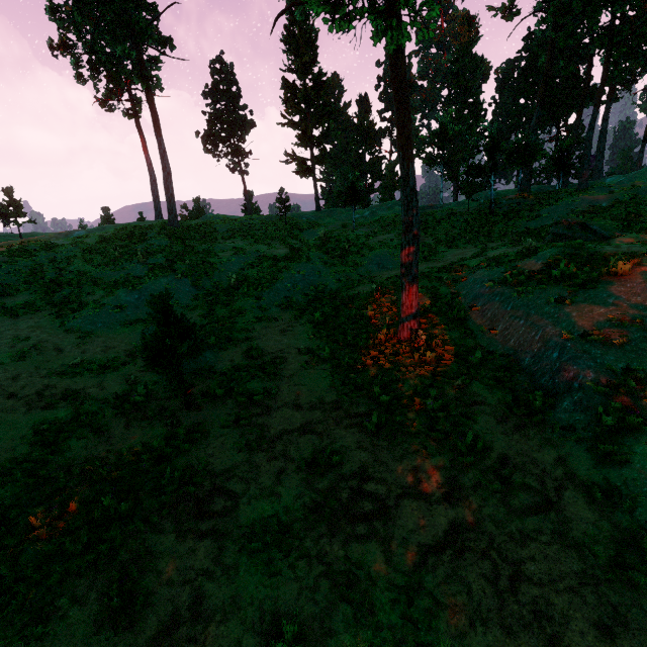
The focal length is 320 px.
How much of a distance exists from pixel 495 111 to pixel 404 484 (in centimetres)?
7939

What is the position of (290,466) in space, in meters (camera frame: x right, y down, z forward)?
(-0.76, 3.31, 7.49)

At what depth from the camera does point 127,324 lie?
15.4 meters

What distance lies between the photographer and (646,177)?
108ft

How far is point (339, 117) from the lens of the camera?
63.3 metres

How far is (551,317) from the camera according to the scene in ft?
31.2

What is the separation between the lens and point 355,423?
870 cm

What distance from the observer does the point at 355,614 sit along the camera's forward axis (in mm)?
4777

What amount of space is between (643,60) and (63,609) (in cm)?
4286

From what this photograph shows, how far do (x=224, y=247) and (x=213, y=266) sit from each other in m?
4.62

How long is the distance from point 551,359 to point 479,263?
826 centimetres

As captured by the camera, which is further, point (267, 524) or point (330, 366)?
point (330, 366)

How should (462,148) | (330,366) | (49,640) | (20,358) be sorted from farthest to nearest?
(462,148)
(20,358)
(330,366)
(49,640)

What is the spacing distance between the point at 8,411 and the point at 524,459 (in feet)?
44.8

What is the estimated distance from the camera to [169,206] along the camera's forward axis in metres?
29.5

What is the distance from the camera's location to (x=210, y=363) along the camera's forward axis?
40.4ft

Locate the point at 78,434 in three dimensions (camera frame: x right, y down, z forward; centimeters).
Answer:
(-661, 299, 873)

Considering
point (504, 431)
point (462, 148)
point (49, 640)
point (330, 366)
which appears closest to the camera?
point (49, 640)

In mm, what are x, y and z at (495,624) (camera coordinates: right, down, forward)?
(2404, 4194, 4512)

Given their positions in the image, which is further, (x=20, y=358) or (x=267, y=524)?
(x=20, y=358)

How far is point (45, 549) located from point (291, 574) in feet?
14.5

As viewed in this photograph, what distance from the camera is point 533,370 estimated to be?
29.7 ft

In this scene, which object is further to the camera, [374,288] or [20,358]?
[374,288]
